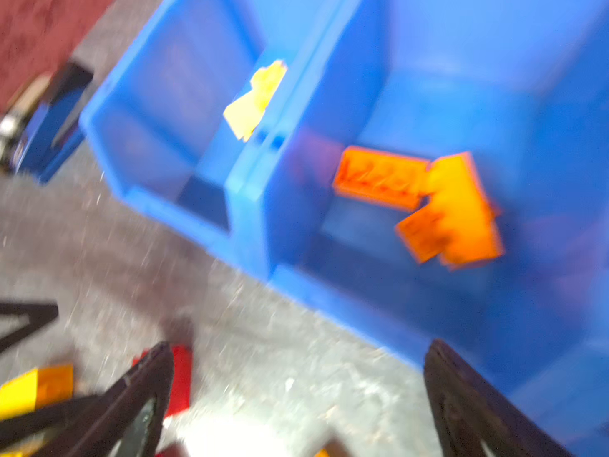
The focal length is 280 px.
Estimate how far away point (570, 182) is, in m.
0.138
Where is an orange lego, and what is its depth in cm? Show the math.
Location: (413, 201)
Edges: (338, 170), (425, 187)
Span in pixels = sqrt((425 - 338)^2 + (187 - 170)^2) = 89 px
Actual span: about 6.6 cm
Distance from the camera = focal length * actual span / span in pixels = 280 * 6.6 / 89 = 20.8 cm
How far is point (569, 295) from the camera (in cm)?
10.7
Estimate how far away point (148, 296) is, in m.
0.265
